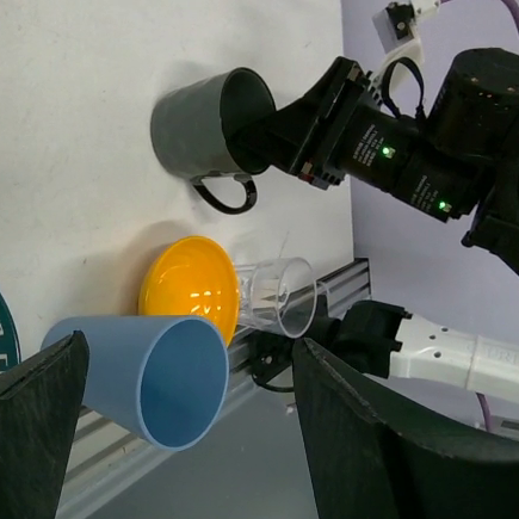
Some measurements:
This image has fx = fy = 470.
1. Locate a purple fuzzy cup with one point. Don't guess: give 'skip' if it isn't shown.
skip
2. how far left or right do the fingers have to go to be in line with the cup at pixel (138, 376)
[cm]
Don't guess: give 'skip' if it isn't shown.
3.4 left
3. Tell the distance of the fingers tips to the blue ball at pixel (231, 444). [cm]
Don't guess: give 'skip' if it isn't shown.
skip
